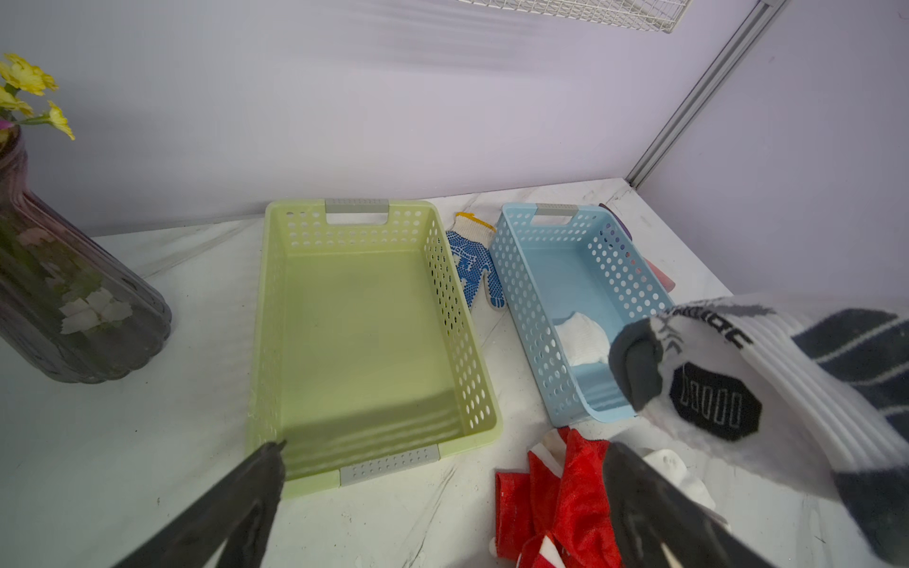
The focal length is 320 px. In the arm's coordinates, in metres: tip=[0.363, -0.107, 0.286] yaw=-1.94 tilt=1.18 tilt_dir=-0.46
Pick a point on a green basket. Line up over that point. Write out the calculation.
Green basket: pixel (272, 315)
Spot straight below the gripper: (386, 534)
Offset right in the picture ≈ -0.141 m
Offset up in the picture ≈ 0.165 m
Picture right, in the arm's axes = (cos(yaw), sin(yaw)) = (cos(-1.94), sin(-1.94)) = (-0.361, -0.933)
Picture up, in the arm's axes = (-sin(yaw), cos(yaw)) = (0.933, -0.361)
Move = offset right · picture right + offset up · picture up = -0.141 · (-0.361, -0.933) + 0.165 · (0.933, -0.361) = (0.205, 0.072) m
Target = tip + move = (0.363, -0.107) + (0.205, 0.072) = (0.568, -0.035) m
Distance to move = √(0.205² + 0.072²) = 0.217 m
Lined up to begin with (within 0.02 m)? 0.217 ≥ 0.02, so no
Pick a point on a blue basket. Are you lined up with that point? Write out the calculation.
Blue basket: pixel (521, 276)
Spot straight below the gripper: (386, 534)
Offset right in the picture ≈ 0.144 m
Offset up in the picture ≈ 0.257 m
Picture right, in the arm's axes = (cos(yaw), sin(yaw)) = (cos(-1.94), sin(-1.94)) = (-0.361, -0.933)
Picture up, in the arm's axes = (-sin(yaw), cos(yaw)) = (0.933, -0.361)
Move = offset right · picture right + offset up · picture up = 0.144 · (-0.361, -0.933) + 0.257 · (0.933, -0.361) = (0.188, -0.227) m
Target = tip + move = (0.363, -0.107) + (0.188, -0.227) = (0.551, -0.334) m
Distance to move = √(0.188² + (-0.227)²) = 0.295 m
Lined up (within 0.02 m)? 0.295 ≥ 0.02, so no
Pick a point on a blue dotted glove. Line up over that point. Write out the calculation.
Blue dotted glove: pixel (473, 261)
Spot straight below the gripper: (386, 534)
Offset right in the picture ≈ 0.095 m
Offset up in the picture ≈ 0.324 m
Picture right, in the arm's axes = (cos(yaw), sin(yaw)) = (cos(-1.94), sin(-1.94)) = (-0.361, -0.933)
Picture up, in the arm's axes = (-sin(yaw), cos(yaw)) = (0.933, -0.361)
Move = offset right · picture right + offset up · picture up = 0.095 · (-0.361, -0.933) + 0.324 · (0.933, -0.361) = (0.268, -0.206) m
Target = tip + move = (0.363, -0.107) + (0.268, -0.206) = (0.631, -0.313) m
Distance to move = √(0.268² + (-0.206)²) = 0.338 m
Lined up to begin with (within 0.02 m)? 0.338 ≥ 0.02, so no
